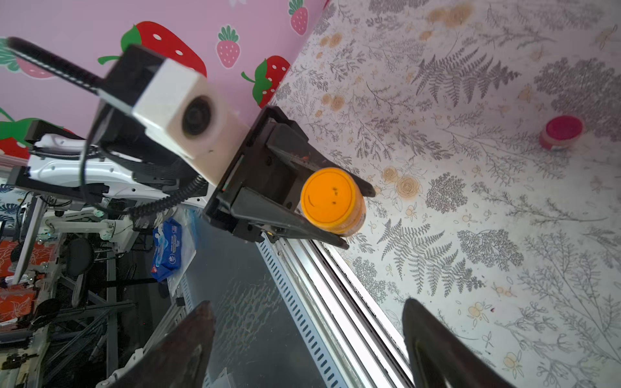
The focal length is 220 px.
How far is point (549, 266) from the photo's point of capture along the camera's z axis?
272 millimetres

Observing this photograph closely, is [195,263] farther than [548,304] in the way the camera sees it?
Yes

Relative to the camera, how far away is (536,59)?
12.71 inches

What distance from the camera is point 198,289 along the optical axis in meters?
0.71

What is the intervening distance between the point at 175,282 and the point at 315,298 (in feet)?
2.08

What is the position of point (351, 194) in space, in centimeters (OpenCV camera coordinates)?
(2.3, 0.2, 11.2)

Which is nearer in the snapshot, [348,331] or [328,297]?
[348,331]

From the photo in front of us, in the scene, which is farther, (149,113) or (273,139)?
(273,139)

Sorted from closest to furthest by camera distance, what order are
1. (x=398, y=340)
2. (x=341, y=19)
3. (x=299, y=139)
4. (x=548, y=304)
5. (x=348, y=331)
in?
(x=299, y=139) → (x=548, y=304) → (x=398, y=340) → (x=348, y=331) → (x=341, y=19)

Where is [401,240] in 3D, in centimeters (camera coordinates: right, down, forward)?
(16.6, 8.2, 38.2)

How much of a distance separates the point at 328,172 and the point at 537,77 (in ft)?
1.34

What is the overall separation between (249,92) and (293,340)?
0.67 metres

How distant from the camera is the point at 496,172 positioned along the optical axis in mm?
323

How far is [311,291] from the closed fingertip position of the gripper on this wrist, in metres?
0.40

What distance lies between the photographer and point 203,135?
0.11m

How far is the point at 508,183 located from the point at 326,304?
0.36 metres

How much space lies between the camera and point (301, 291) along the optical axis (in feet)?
1.57

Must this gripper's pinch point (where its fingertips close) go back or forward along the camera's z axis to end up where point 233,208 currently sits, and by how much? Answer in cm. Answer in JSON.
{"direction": "forward", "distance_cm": 4.9}

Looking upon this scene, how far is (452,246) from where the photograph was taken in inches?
13.23

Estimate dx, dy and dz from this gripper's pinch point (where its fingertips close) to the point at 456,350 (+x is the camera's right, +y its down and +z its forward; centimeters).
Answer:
(4.5, -0.5, -2.9)

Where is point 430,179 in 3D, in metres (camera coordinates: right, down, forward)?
(0.212, -0.017, 0.374)

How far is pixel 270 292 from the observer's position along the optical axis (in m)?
0.53

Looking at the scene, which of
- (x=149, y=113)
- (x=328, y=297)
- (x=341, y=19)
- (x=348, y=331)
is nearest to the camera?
(x=149, y=113)

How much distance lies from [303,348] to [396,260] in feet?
0.85

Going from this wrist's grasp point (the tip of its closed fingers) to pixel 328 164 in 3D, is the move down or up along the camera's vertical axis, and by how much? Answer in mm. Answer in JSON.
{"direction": "up", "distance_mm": 66}

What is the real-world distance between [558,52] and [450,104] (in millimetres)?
136

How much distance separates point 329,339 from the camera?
0.42 metres
